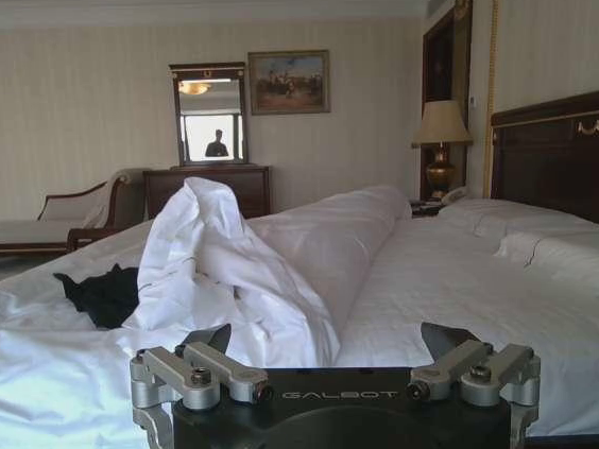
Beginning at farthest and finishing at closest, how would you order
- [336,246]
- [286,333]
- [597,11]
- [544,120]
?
[544,120] → [597,11] → [336,246] → [286,333]

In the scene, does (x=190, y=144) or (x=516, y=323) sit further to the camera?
(x=190, y=144)

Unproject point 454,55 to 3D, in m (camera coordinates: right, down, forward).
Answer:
(1.233, -1.346, 3.349)

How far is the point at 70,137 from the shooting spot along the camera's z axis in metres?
4.33

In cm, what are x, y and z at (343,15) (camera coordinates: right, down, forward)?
(43.5, -205.8, 415.7)

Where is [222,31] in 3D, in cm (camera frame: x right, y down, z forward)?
(-75.7, -190.3, 417.3)

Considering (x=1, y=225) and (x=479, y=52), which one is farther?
(x=1, y=225)

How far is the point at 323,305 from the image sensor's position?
85.3 centimetres

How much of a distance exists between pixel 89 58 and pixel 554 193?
4.25 meters

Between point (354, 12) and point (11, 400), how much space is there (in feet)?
14.10

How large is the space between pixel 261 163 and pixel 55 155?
6.990 ft

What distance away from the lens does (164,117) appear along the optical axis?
4.30 meters

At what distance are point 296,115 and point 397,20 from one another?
135.3cm

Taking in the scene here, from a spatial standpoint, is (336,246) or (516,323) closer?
(516,323)

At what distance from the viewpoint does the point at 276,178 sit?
4417mm

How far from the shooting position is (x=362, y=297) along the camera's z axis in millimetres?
1163

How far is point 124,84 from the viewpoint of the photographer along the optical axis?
4.25 metres

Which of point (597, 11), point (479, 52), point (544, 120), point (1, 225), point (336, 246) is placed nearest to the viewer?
point (336, 246)

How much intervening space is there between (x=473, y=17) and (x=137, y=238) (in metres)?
2.76

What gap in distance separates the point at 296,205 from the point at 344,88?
1283 millimetres

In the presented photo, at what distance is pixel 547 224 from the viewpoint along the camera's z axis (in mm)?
1724

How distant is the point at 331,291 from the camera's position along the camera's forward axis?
38.57 inches

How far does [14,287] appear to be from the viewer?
113.0 centimetres
